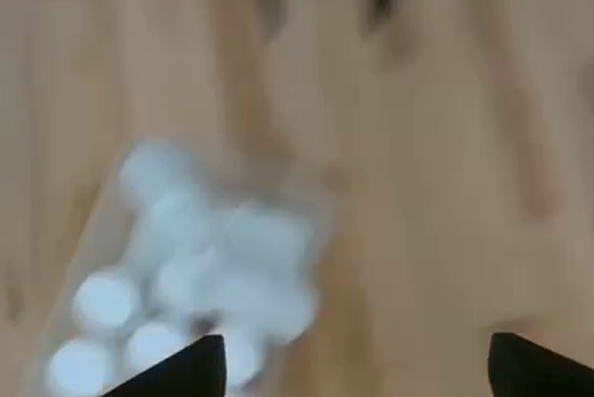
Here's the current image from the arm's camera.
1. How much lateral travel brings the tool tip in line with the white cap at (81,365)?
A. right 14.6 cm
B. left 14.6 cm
B.
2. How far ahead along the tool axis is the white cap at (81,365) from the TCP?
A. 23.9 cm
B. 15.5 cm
B.
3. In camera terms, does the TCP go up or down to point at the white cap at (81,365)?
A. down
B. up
A.
